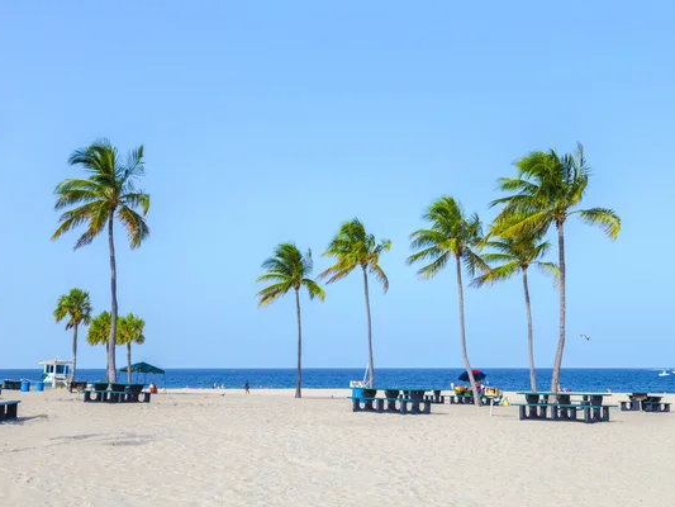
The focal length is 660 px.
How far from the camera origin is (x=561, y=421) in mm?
21640

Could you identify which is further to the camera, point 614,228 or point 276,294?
point 276,294

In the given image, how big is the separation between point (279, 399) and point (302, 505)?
2771 centimetres

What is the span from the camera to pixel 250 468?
34.5 feet

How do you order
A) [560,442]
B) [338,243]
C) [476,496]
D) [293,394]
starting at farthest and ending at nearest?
[293,394] → [338,243] → [560,442] → [476,496]

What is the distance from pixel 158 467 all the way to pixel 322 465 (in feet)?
8.59

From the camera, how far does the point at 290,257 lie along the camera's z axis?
126 feet

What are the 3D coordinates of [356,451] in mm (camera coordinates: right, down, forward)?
(369, 3843, 12841)

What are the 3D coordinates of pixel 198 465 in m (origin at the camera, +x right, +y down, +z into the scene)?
(-2.23, 3.40, 10.64)

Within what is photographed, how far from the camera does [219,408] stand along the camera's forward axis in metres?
25.3

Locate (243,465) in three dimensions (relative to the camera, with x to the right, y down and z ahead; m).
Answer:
(-1.52, 3.44, 10.76)

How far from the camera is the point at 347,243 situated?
36.1 metres

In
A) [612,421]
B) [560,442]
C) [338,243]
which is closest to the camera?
[560,442]

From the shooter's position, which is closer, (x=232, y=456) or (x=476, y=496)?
(x=476, y=496)

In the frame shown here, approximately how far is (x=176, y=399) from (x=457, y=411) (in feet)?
49.1

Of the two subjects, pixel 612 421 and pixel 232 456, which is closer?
pixel 232 456

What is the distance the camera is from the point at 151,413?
70.5ft

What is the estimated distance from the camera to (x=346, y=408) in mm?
26732

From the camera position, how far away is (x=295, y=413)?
23.3 metres

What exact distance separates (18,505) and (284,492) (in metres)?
3.13

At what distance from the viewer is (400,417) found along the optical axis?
22138mm

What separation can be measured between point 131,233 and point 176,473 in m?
21.6

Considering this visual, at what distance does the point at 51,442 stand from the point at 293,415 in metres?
10.4
